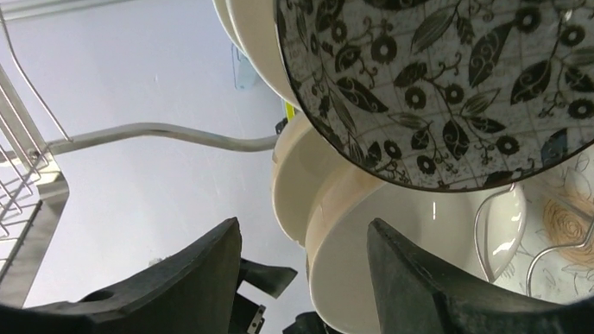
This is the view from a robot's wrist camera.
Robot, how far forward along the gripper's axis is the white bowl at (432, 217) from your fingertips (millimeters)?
40
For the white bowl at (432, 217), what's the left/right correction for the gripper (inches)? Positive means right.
3.0
